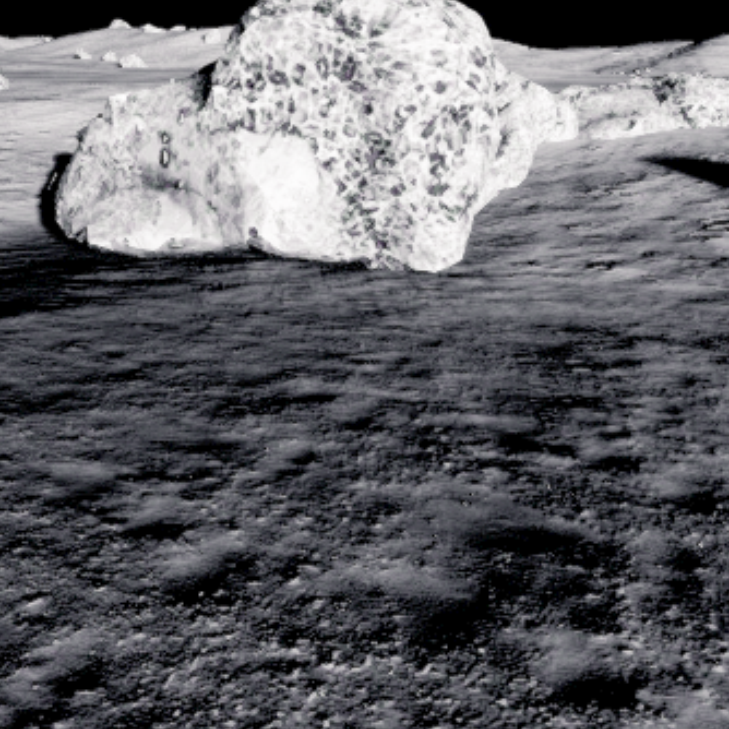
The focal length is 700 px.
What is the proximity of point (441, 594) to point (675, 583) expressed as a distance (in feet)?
7.44

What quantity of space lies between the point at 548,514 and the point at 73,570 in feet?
16.7

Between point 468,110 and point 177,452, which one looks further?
point 468,110

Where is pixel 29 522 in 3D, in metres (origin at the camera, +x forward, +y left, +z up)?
(7.19, 3.54, -1.66)

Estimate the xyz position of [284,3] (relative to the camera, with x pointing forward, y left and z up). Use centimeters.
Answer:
(1705, 204, 943)

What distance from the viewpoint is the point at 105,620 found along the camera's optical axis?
6.02 meters

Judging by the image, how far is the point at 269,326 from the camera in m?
14.4

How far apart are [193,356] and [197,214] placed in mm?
7529

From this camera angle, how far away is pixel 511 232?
2412 centimetres

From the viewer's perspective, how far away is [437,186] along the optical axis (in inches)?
696

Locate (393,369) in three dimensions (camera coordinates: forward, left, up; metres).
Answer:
(12.38, -0.43, -0.03)

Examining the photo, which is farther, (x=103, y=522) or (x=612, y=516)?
(x=612, y=516)

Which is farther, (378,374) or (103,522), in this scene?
(378,374)

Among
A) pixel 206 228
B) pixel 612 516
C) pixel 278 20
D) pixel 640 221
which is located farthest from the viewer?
pixel 640 221

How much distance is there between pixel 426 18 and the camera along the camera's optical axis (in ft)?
54.5

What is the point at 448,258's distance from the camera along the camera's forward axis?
1867cm

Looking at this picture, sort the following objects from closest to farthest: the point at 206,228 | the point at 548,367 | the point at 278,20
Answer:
the point at 548,367 → the point at 278,20 → the point at 206,228

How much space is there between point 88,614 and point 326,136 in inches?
534

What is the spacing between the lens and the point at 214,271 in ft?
63.5

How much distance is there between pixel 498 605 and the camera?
6.88 metres

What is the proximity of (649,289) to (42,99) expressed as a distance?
179ft

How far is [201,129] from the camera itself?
711 inches

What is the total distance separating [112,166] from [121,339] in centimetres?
968
